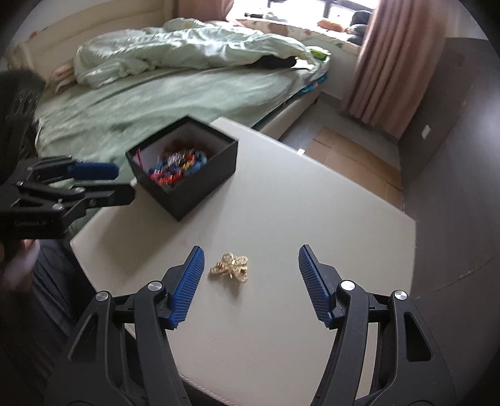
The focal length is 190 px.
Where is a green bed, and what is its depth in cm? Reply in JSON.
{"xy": [156, 102], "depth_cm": 39.8}
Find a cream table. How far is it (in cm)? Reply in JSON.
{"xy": [312, 202], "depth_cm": 26.7}
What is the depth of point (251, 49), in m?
0.577
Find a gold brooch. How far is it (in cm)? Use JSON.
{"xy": [231, 266], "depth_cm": 20.2}
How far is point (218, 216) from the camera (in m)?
0.240
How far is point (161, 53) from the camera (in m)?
0.567
